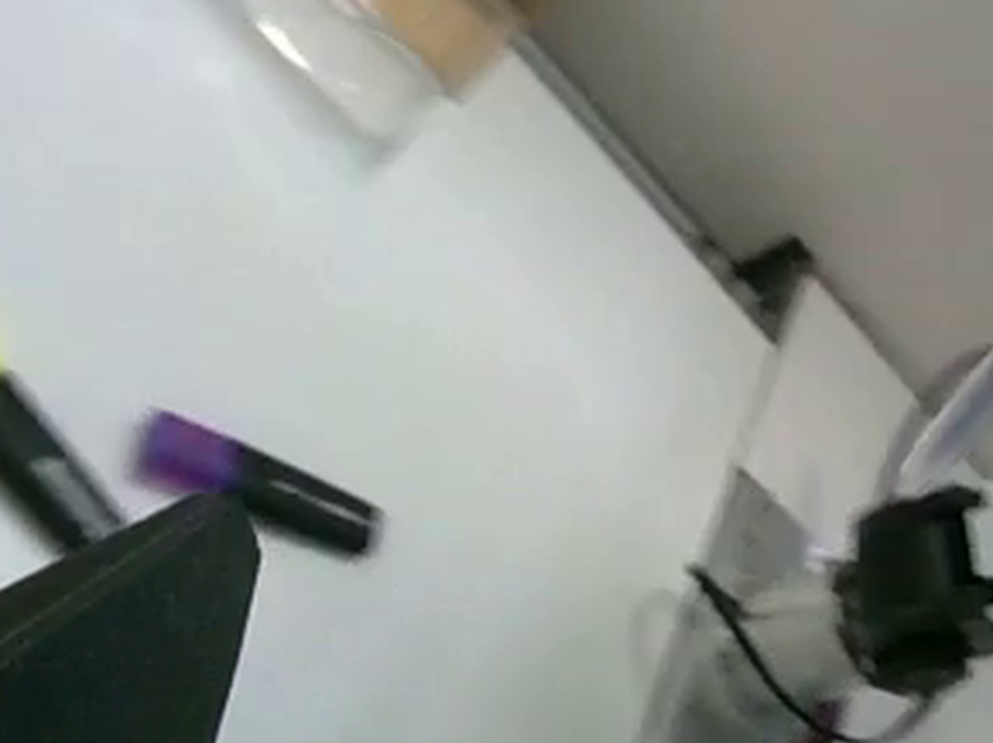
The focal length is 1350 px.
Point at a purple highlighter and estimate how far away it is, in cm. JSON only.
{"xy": [183, 457], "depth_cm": 50.5}
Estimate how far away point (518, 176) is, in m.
0.74
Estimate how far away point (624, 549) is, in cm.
69.1
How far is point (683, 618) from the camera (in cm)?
70.3
